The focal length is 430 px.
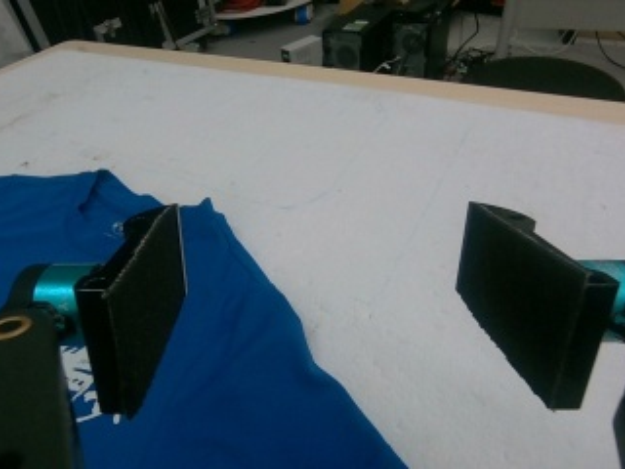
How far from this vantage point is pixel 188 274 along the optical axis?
0.833ft

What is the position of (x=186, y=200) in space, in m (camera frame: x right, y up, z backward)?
(-0.099, 0.027, -0.326)

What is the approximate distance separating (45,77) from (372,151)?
51.7 cm

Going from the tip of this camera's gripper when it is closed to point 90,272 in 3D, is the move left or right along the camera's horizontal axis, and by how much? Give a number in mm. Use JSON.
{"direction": "left", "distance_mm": 42}

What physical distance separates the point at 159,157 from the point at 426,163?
0.233m

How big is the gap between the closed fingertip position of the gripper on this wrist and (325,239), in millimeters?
171

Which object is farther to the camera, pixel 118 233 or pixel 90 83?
pixel 90 83

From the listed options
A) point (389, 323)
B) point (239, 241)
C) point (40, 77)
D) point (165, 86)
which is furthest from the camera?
point (40, 77)

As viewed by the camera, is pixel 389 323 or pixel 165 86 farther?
pixel 165 86

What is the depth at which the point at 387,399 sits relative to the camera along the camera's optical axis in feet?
0.656

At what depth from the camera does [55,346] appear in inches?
2.33

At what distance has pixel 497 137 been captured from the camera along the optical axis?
0.356 meters

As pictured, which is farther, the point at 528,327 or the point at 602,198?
the point at 602,198

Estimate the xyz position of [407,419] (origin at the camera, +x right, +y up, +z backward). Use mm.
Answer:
(42, -83, -193)

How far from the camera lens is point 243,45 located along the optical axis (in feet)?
7.890

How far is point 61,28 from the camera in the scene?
168.6 centimetres

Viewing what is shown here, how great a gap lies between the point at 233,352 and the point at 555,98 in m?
0.367

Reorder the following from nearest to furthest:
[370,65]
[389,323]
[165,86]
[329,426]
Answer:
1. [329,426]
2. [389,323]
3. [165,86]
4. [370,65]

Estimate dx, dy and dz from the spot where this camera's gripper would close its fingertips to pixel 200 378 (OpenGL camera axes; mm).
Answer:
(-54, -61, -87)

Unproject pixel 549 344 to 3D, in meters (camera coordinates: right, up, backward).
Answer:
(0.044, -0.021, -0.082)

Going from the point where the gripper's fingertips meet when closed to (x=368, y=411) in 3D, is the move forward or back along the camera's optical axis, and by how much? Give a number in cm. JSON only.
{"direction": "forward", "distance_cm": 8.4}

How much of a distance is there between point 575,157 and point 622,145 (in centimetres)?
3.9

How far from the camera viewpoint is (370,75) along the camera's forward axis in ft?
1.537

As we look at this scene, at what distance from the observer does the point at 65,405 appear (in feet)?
0.164

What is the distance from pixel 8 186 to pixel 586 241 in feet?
1.463

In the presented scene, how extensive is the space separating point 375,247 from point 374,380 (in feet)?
0.302

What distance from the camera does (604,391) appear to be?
19.6 centimetres
